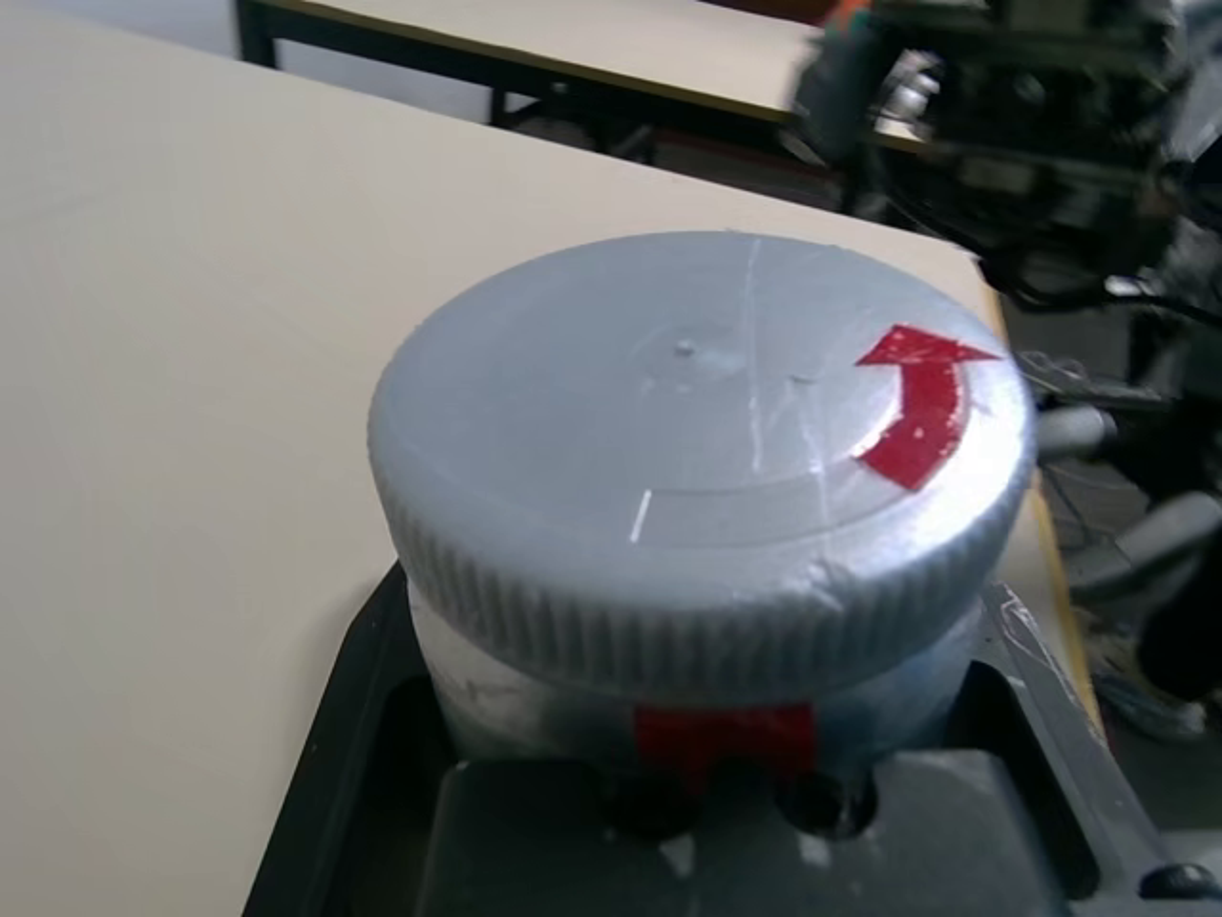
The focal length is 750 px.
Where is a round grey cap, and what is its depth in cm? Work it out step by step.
Position in the image: (690, 467)
Opposite edges: (373, 469), (1030, 469)
Size in pixels = 1030 - 373 = 657 px
Real size ≈ 5.6 cm
Depth = focal length * real size / size in pixels = 750 * 5.6 / 657 = 6.4 cm
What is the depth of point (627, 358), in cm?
7.5
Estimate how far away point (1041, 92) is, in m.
0.222
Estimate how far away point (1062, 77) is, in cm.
21.9
